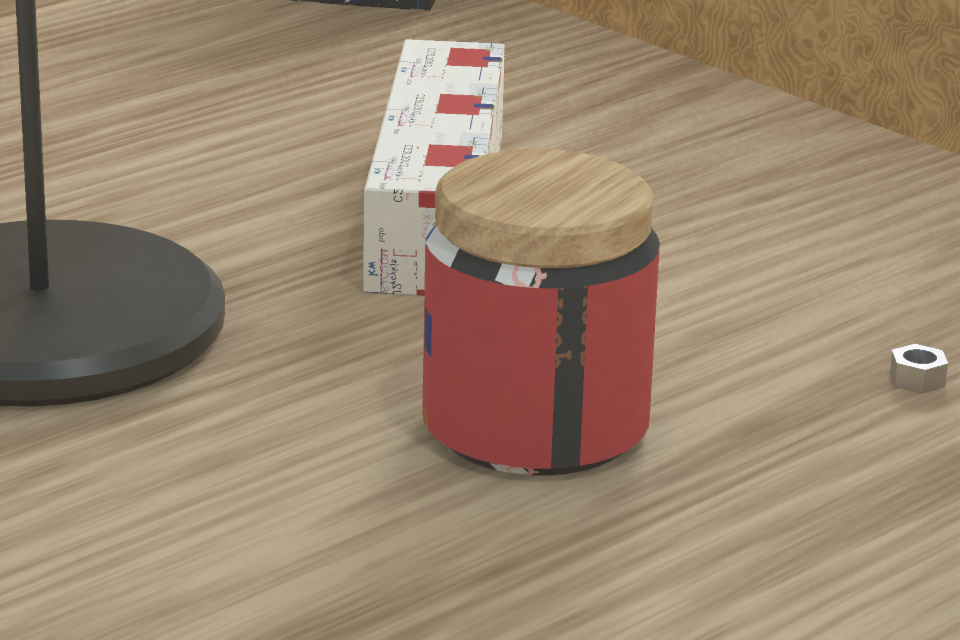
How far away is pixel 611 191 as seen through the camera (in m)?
0.95

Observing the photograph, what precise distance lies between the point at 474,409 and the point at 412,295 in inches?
5.99

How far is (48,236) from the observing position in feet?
3.59

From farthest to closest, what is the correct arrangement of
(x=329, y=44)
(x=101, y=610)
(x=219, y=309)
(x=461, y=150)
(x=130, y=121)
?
(x=329, y=44), (x=130, y=121), (x=461, y=150), (x=219, y=309), (x=101, y=610)

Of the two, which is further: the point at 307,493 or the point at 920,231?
the point at 920,231

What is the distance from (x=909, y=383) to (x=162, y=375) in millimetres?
280

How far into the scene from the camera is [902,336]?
1.07 metres

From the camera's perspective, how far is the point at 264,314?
3.526 ft

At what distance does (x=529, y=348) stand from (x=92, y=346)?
17.5 centimetres

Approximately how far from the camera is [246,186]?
3.914 feet

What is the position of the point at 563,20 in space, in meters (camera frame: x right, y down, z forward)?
(0.043, -0.154, 1.405)

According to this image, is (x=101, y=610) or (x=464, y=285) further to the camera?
(x=464, y=285)

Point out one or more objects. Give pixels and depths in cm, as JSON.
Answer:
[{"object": "nut", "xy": [918, 368], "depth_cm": 102.3}, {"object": "box", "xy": [421, 147], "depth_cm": 111.6}]

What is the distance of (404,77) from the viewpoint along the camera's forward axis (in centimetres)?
119.1

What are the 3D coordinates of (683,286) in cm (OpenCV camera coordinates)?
(8.3, -1.4, 110.9)

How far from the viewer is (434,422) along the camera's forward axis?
970 millimetres

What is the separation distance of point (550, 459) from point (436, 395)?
0.155 feet

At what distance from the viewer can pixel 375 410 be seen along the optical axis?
1002 millimetres
